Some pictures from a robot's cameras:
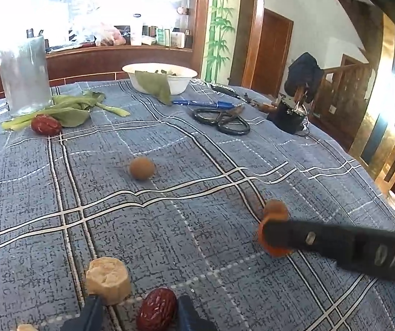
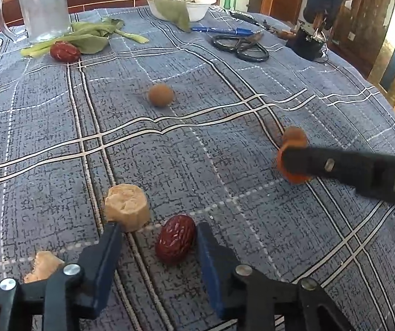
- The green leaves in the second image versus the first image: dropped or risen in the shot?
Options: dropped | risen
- risen
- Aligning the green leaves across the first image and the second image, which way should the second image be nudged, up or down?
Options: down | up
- down
